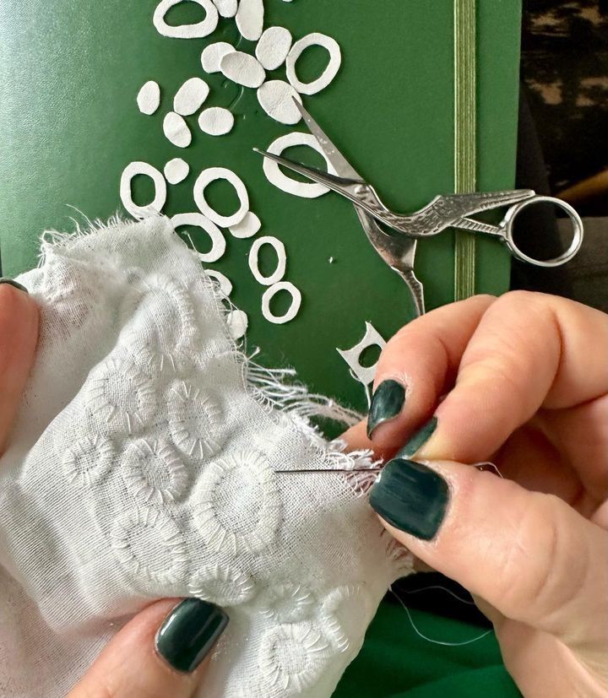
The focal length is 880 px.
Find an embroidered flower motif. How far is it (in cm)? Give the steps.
Pixel: (238, 504)
Edges: (236, 554), (239, 453)
Apparent size = √((239 − 236)² + (554 − 453)²) = 101 px
True size ≈ 2.1 cm
Depth = focal length × true size / apparent size = 880 × 2.1 / 101 = 18.3 cm
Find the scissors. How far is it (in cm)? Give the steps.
Pixel: (426, 216)
Edges: (256, 150), (575, 251)
Apparent size = √((575 − 256)² + (251 − 150)²) = 335 px
True size ≈ 9.0 cm
Depth = focal length × true size / apparent size = 880 × 9.0 / 335 = 23.6 cm
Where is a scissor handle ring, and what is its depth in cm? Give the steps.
Pixel: (544, 262)
Edges: (502, 224), (582, 239)
Apparent size = √((582 − 502)² + (239 − 224)²) = 81 px
True size ≈ 2.1 cm
Depth = focal length × true size / apparent size = 880 × 2.1 / 81 = 22.8 cm
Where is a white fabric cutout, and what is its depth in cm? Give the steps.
Pixel: (287, 180)
Edges: (279, 136), (309, 197)
Apparent size = √((309 − 279)² + (197 − 136)²) = 68 px
True size ≈ 1.9 cm
Depth = focal length × true size / apparent size = 880 × 1.9 / 68 = 24.6 cm
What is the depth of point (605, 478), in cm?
19.7
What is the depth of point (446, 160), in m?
0.237
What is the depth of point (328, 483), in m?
0.183
